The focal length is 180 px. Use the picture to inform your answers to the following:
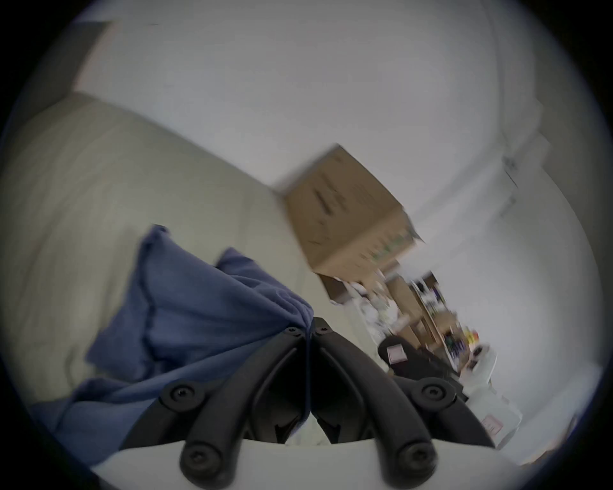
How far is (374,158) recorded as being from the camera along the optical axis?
115.2 cm

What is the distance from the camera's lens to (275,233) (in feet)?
2.585

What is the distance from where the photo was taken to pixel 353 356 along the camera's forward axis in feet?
0.221

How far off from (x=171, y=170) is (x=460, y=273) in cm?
348.0

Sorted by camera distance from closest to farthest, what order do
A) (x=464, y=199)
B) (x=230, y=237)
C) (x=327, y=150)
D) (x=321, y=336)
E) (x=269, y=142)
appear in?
1. (x=321, y=336)
2. (x=230, y=237)
3. (x=269, y=142)
4. (x=327, y=150)
5. (x=464, y=199)

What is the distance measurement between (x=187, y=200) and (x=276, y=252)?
381mm

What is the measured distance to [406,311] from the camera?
145.9 cm

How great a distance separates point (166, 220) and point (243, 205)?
0.368 meters

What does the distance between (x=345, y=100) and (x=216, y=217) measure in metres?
0.887

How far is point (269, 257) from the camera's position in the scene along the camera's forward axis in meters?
0.645

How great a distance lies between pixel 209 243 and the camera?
17.96 inches

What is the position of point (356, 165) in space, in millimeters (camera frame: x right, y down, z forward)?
(261, -423, 866)

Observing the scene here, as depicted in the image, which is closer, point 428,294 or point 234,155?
point 234,155

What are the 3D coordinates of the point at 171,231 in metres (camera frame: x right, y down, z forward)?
(-0.337, -0.037, 0.372)

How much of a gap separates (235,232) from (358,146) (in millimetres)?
954

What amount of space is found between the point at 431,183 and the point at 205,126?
2.045 meters

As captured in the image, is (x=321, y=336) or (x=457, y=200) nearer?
(x=321, y=336)

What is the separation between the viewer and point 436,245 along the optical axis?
2.471 meters

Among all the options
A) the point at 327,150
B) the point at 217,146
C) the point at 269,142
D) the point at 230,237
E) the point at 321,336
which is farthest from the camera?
the point at 327,150

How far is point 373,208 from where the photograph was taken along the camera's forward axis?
737mm

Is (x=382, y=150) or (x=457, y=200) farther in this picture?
(x=457, y=200)

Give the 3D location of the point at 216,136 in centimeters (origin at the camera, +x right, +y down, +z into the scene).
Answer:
(-44.1, -53.6, 70.9)

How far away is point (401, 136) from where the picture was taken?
103.5cm
